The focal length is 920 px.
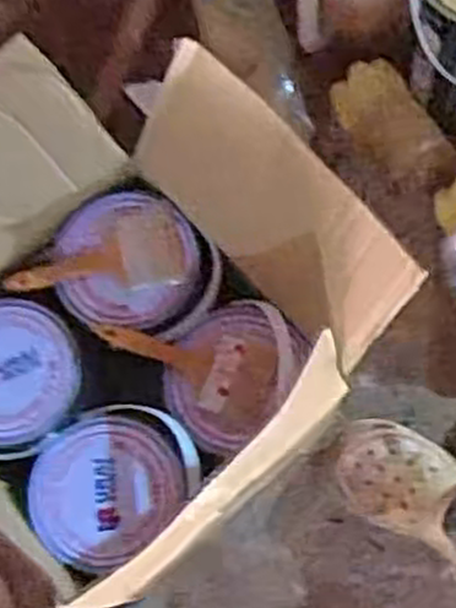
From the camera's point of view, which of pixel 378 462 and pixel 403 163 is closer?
pixel 378 462

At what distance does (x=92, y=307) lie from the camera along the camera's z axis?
0.984 meters

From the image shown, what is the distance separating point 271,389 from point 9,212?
34.6 centimetres

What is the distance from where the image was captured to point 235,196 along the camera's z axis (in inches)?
41.27

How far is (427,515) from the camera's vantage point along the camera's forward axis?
1040 millimetres

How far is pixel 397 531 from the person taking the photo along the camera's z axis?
3.539ft

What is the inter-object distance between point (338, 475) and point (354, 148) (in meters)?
0.426

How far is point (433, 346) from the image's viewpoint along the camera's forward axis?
3.789 feet

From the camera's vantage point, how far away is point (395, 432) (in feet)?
3.579

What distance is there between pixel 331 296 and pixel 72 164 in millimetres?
322

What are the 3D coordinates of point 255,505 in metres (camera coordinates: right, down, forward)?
(0.033, 0.244, 1.096)

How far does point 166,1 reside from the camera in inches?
55.26

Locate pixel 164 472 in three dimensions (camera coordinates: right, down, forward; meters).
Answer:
(-0.065, 0.172, 0.926)

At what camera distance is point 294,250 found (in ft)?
3.043

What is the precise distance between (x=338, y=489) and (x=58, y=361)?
1.232 ft

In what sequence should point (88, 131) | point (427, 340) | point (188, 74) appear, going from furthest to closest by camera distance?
point (427, 340) > point (88, 131) > point (188, 74)

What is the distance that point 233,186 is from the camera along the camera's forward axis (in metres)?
1.040

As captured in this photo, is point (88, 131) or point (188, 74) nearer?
point (188, 74)

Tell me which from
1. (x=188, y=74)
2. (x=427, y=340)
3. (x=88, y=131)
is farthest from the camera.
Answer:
(x=427, y=340)

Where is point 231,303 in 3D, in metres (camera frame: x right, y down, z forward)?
(0.003, 0.000, 0.976)

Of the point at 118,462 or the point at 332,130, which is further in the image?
the point at 332,130

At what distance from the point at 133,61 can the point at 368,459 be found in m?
0.734

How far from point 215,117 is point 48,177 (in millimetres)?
200
